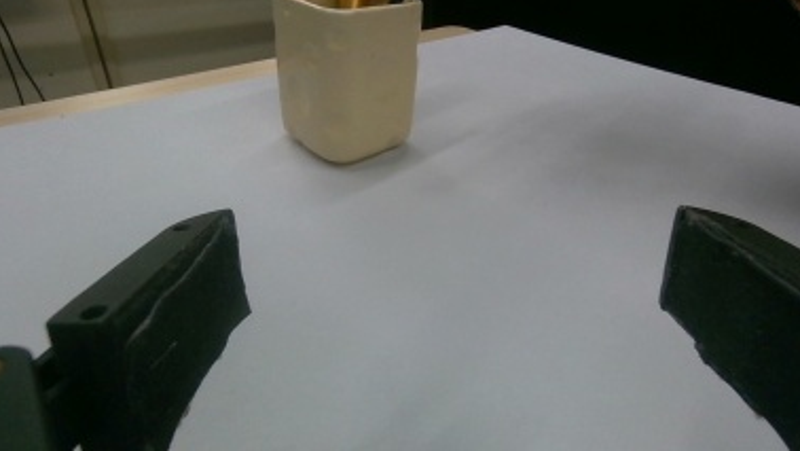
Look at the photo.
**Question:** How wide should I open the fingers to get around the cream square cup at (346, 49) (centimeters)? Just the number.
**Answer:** 9.6

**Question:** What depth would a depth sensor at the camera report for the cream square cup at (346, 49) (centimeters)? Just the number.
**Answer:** 28.0

